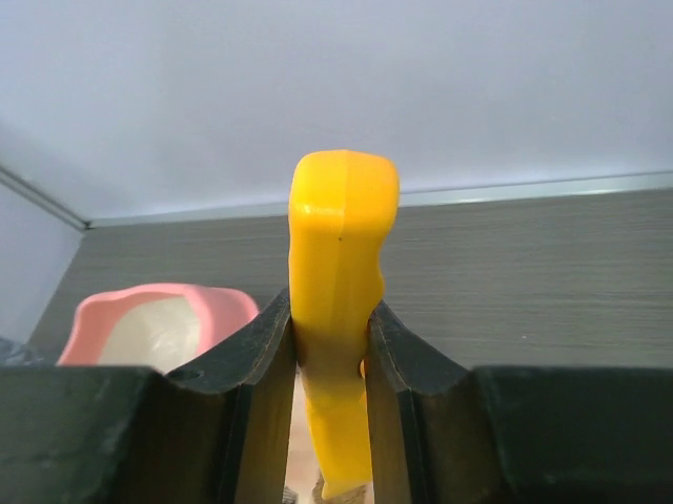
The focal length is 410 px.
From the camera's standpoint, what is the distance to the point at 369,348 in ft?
0.36

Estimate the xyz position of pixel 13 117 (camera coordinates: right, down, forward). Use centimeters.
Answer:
(-54.0, -22.4, 67.7)

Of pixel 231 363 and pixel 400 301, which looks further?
pixel 400 301

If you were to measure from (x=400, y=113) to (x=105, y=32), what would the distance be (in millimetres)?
370

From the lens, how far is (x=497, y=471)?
3.4 centimetres

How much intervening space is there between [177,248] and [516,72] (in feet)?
2.05

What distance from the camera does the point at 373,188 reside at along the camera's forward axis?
8.8cm

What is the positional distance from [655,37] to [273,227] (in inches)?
21.20

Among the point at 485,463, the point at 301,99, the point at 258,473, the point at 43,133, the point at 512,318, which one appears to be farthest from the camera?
the point at 43,133

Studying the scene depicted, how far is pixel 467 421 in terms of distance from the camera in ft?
0.13

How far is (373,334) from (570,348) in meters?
0.42

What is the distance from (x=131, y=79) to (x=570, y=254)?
0.61 metres

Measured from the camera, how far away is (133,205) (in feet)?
2.84

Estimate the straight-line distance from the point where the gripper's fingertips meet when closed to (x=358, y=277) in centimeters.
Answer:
5.3

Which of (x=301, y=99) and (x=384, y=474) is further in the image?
(x=301, y=99)

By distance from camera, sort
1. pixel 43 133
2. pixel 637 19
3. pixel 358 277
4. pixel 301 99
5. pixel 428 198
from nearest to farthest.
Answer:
1. pixel 358 277
2. pixel 637 19
3. pixel 301 99
4. pixel 428 198
5. pixel 43 133

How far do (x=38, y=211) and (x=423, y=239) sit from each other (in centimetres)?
84.0

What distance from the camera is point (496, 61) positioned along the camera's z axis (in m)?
0.43

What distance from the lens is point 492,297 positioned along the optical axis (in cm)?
49.8

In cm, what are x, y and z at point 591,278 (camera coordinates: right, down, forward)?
(28.8, 3.1, 46.5)

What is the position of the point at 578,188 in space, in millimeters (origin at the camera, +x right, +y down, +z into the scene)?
(310, -81, 526)

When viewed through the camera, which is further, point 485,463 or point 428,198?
point 428,198

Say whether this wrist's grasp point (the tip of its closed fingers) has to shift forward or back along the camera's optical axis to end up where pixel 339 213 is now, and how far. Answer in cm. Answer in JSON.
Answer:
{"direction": "back", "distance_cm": 6.4}

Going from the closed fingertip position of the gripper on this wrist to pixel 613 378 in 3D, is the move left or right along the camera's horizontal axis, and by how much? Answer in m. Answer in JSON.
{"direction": "right", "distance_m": 0.026}

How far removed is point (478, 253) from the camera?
1.749 feet

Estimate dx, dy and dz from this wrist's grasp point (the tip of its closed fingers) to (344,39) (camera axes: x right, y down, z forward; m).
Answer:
(0.010, -0.246, 0.290)

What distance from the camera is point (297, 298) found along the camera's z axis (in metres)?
0.11
